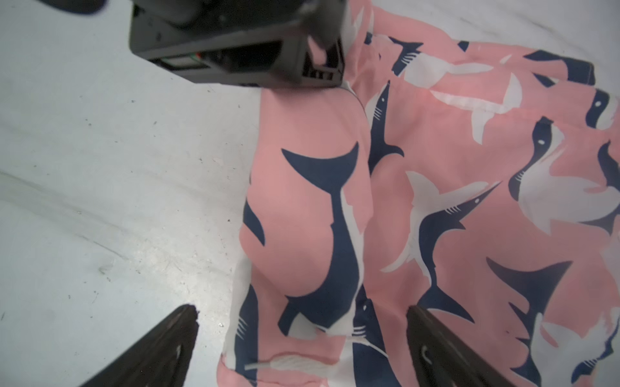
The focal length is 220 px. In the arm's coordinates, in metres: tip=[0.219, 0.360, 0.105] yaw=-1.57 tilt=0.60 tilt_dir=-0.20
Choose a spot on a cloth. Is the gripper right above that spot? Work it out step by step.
Cloth: at (433, 191)
Spot straight below the gripper: (290, 271)
Offset right in the image ≈ 0.127 m
Offset up in the image ≈ 0.066 m
Image right, in the arm's axes = (cos(yaw), sin(yaw)) = (cos(-1.57), sin(-1.57)) = (0.001, -1.000)
Image up, in the arm's axes = (-sin(yaw), cos(yaw)) = (1.000, 0.001)
Move = offset right × image right + offset up × image up = 0.127 × (0.001, -1.000) + 0.066 × (1.000, 0.001) = (0.066, -0.127) m
New position = tip + move = (0.219, 0.360) + (0.066, -0.127) = (0.285, 0.233) m
Distance to move = √(0.066² + (-0.127)²) = 0.143 m
Lined up (within 0.02 m)? 0.143 ≥ 0.02, so no
